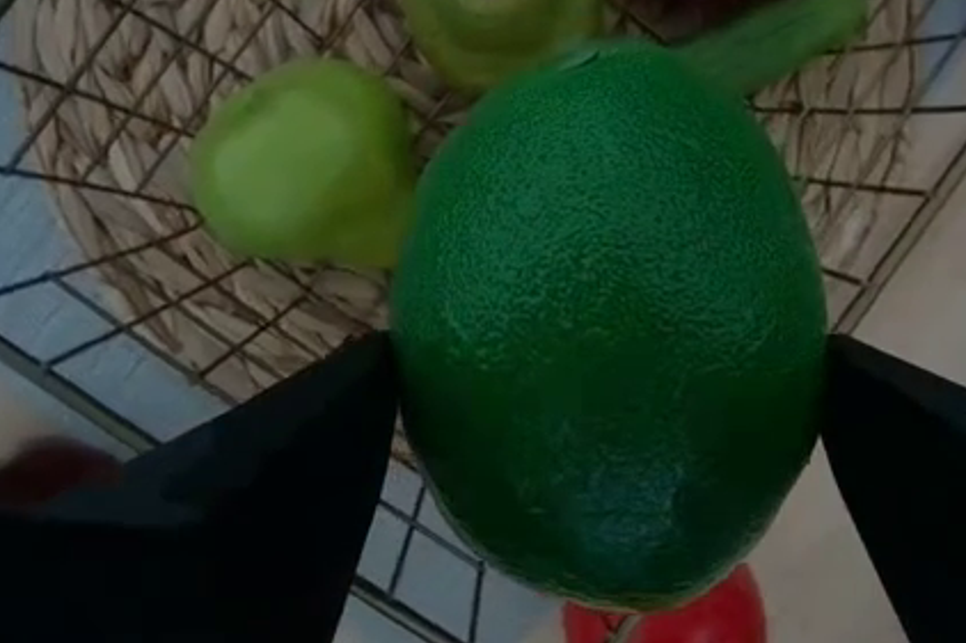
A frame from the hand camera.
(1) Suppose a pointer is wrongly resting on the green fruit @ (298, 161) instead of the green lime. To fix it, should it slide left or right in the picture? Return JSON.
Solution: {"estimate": "right"}
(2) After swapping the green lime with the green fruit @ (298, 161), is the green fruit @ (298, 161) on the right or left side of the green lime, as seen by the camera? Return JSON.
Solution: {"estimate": "right"}
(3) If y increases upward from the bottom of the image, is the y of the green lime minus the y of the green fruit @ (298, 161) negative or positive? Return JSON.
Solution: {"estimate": "negative"}
